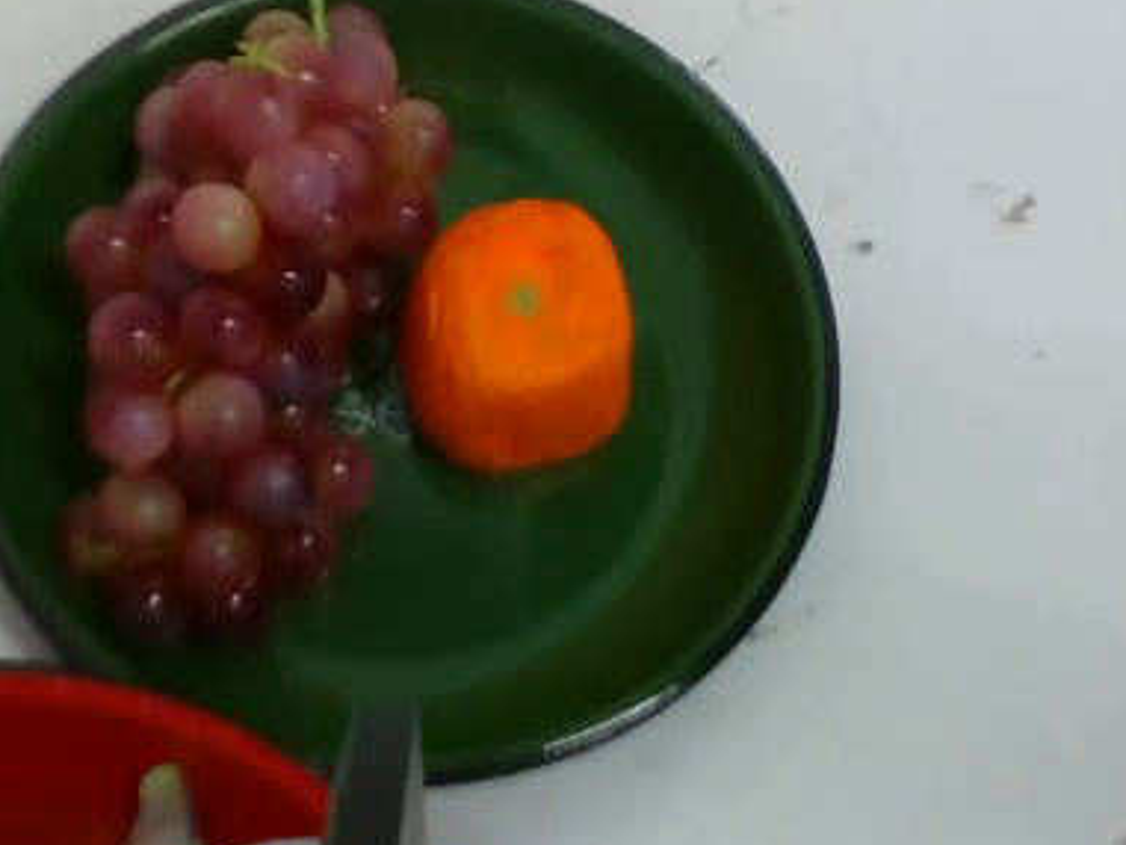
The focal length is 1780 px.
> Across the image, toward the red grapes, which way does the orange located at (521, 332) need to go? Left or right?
left
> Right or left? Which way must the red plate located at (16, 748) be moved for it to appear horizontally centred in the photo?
right
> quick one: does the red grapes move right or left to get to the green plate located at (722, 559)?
right
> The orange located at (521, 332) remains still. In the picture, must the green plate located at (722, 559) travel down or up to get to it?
up
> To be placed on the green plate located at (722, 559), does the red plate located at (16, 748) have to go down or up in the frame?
up
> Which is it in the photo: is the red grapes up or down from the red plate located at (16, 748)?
up
